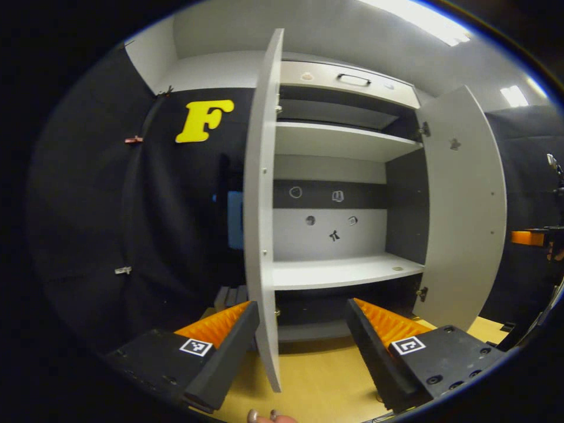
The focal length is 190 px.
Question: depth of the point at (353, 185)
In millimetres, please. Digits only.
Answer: 703

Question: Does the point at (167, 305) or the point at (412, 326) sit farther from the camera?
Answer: point at (167, 305)

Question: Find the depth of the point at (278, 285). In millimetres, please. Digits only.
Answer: 413

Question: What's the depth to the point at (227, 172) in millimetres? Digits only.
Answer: 871

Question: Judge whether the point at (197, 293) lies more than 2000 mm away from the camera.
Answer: no

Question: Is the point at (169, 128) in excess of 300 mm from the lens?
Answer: yes

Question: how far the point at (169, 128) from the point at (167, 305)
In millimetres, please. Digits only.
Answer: 1057

